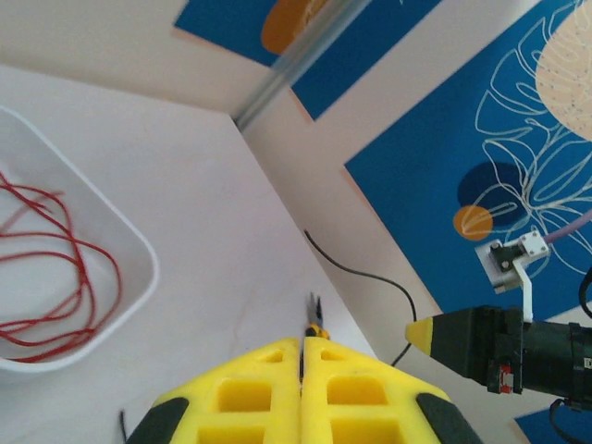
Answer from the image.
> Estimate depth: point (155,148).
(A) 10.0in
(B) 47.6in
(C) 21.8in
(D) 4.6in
C
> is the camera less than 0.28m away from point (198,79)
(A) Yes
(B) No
B
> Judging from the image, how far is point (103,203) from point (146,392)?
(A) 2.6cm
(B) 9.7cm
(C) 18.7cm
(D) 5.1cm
C
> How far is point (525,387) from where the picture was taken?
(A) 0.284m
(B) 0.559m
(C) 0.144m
A
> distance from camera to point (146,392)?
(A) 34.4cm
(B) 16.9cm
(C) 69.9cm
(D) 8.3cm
A
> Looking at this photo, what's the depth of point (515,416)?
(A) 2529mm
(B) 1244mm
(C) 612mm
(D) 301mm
C
